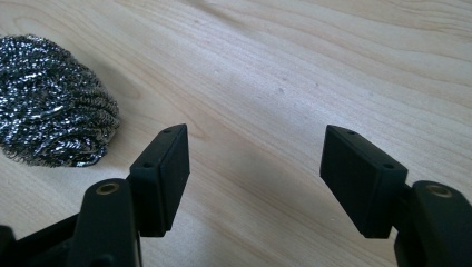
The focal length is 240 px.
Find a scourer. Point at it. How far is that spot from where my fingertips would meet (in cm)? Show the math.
Where the fingertips would meet: at (254, 147), depth ≈ 11.2 cm
Scourer: at (59, 121), depth ≈ 10.4 cm
Forward = object depth − fingertip depth = 10.4 − 11.2 = -0.8 cm
Right of the fingertips ≈ -8.5 cm
Down from the fingertips ≈ -1.2 cm
Total distance = √(forward² + right² + down²) = √((-0.8)² + (-8.5)² + (-1.2)²) = 8.6 cm
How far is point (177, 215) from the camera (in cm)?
13.5
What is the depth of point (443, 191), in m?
0.065
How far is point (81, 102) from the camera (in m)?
0.111
